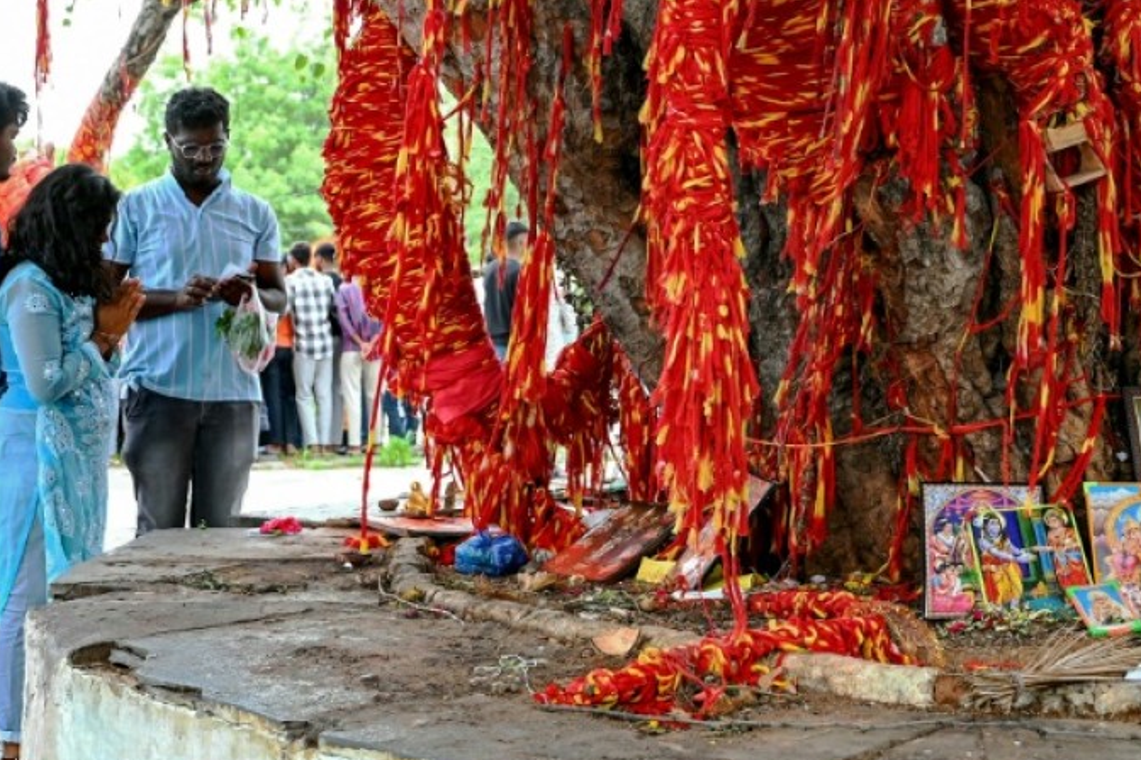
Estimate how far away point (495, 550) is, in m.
3.879
